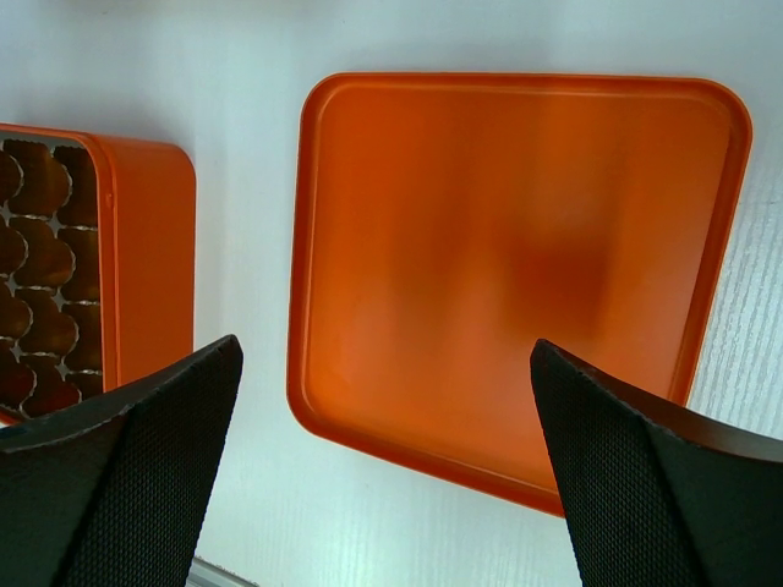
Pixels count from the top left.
The forward offset of the orange lid at column 513, row 245 from the gripper's fingertips along the tool axis is 70 mm.
